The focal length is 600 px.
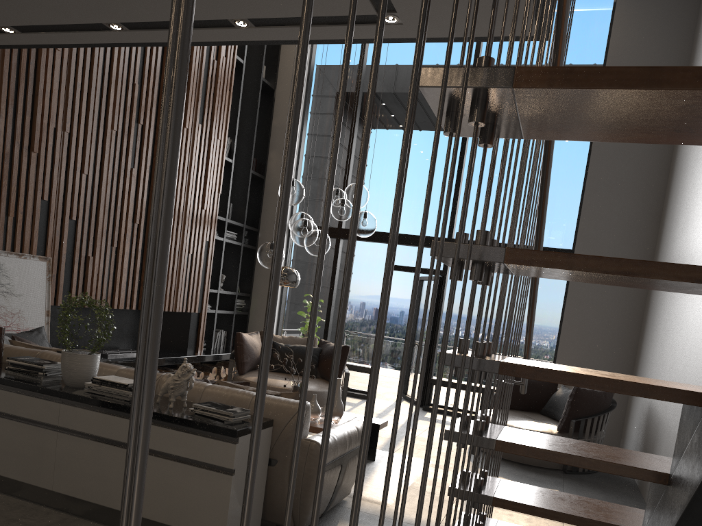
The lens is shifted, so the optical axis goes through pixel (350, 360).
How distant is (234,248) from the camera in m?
9.10

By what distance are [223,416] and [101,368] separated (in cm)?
116

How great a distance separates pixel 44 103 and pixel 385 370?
30.4 ft

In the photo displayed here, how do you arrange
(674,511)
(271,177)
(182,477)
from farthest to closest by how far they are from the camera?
(271,177), (182,477), (674,511)

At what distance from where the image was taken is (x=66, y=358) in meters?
3.49

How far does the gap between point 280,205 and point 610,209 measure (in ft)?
27.4

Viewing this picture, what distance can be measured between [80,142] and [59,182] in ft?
1.51

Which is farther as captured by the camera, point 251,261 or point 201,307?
point 251,261

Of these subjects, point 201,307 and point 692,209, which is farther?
point 201,307

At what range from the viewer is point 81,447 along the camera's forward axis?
133 inches

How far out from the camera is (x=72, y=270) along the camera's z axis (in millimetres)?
5883

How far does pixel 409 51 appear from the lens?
28.9 feet

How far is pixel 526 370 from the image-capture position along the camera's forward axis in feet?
4.33

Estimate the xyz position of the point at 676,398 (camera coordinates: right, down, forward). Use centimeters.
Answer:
(66, 8, 122)

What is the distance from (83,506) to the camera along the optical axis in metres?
3.41

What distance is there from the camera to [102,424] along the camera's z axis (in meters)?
3.31

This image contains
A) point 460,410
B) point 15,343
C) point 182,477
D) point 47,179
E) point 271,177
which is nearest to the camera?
point 182,477

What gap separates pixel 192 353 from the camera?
7978 mm

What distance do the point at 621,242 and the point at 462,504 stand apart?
723 centimetres

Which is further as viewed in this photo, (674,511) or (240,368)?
(240,368)

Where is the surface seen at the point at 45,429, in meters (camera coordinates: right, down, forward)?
(-1.76, 0.40, 3.45)

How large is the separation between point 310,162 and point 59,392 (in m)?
6.94

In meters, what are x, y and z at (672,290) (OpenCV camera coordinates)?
(0.63, -0.14, 1.18)
